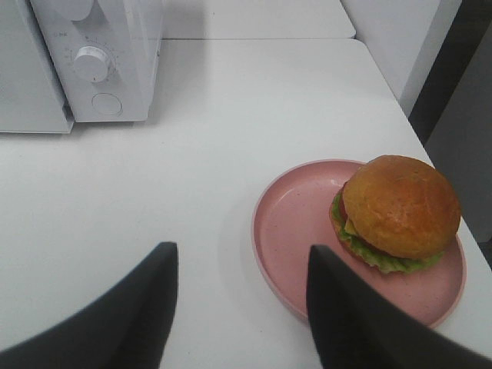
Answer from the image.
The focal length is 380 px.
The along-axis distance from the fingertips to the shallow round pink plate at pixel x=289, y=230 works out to 255 millimeters.
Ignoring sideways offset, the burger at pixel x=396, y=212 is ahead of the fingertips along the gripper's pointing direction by 194 millimeters.
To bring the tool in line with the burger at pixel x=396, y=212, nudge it right.
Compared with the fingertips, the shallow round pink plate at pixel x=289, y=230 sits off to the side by 51 millimeters right.
